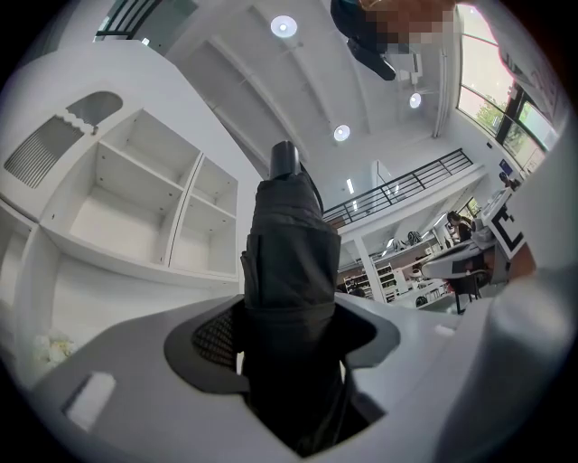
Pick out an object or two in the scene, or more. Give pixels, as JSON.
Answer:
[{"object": "umbrella", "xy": [289, 245]}]

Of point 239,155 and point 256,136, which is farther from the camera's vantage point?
point 256,136

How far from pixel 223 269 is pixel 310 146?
5.71 metres

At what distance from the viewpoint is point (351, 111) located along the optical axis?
3662 mm

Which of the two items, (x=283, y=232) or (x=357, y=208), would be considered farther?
(x=357, y=208)

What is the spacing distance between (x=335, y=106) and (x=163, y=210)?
5.63 metres

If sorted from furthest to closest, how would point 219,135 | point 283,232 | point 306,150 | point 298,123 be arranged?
1. point 306,150
2. point 298,123
3. point 219,135
4. point 283,232

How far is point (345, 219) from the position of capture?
4056mm

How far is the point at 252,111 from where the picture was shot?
11.634 ft

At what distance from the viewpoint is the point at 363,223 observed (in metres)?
3.63

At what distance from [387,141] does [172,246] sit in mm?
6580

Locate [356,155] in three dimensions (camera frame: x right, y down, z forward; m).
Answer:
(2.798, -2.831, 4.532)

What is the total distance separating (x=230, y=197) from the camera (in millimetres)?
789

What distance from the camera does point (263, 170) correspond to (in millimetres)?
5279

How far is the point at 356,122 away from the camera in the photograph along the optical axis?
3.99 metres

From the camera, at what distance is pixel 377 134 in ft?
13.52

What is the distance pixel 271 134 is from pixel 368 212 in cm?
429.4

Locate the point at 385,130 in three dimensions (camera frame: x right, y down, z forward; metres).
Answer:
(4.053, -3.946, 3.975)
